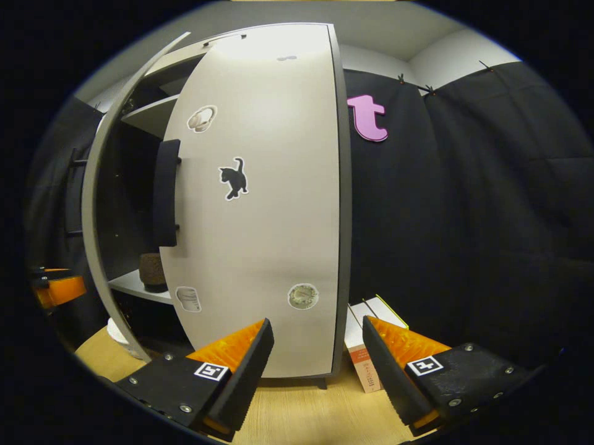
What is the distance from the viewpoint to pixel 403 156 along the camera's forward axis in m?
0.759

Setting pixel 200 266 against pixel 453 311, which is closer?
pixel 200 266

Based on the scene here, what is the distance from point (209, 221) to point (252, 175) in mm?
92

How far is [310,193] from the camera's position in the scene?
267mm

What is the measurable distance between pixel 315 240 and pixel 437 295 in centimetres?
82.5

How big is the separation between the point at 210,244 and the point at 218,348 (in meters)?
0.186

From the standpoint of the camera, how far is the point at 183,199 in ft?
0.800

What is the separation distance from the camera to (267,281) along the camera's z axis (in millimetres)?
269

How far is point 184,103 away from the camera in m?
0.232

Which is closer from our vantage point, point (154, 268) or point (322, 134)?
point (322, 134)

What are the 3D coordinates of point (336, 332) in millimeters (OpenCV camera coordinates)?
(65, 219, 291)

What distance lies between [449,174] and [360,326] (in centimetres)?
84.6

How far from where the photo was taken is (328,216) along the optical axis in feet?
0.896

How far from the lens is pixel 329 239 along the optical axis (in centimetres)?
27.6

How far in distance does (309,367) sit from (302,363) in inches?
0.95

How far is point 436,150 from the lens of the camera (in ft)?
2.449

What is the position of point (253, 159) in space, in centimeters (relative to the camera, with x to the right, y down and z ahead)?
(-6.0, -9.7, 25.3)

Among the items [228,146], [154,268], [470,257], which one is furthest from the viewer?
[470,257]

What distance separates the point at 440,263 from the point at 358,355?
69.9 centimetres

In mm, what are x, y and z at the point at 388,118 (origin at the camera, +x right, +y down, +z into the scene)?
(441, -594, 775)

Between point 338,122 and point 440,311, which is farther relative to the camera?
point 440,311

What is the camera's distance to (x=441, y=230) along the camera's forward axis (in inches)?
28.30

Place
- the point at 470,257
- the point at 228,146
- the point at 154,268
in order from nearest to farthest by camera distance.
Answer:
the point at 228,146 < the point at 154,268 < the point at 470,257
